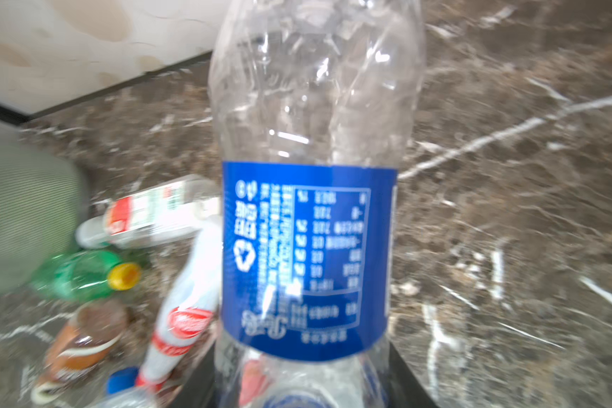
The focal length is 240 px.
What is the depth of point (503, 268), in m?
0.201
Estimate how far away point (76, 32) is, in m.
0.383
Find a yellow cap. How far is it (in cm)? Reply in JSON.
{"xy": [124, 274], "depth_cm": 29.5}
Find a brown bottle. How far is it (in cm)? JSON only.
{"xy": [91, 332], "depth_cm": 27.5}
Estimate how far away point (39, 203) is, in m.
0.342
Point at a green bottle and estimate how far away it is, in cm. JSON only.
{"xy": [82, 276], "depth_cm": 29.8}
